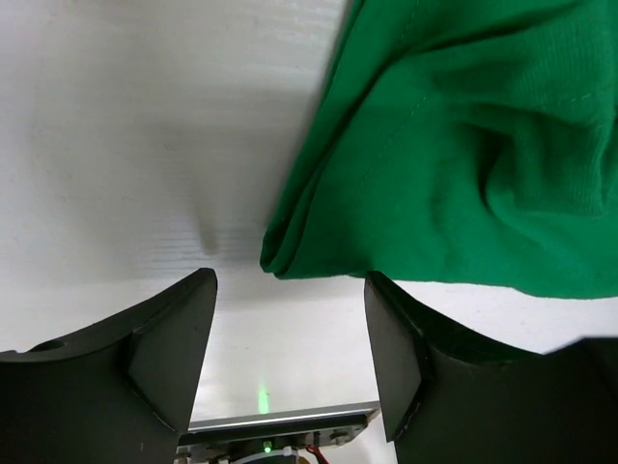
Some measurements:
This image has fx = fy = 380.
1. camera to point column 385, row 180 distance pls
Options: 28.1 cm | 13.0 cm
13.0 cm
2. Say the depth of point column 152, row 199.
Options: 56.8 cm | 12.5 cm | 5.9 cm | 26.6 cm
12.5 cm
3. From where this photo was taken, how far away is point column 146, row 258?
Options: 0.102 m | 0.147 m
0.147 m
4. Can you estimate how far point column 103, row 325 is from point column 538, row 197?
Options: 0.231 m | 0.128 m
0.128 m
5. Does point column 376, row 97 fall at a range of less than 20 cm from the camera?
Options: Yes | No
Yes
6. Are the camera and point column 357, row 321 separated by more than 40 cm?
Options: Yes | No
No
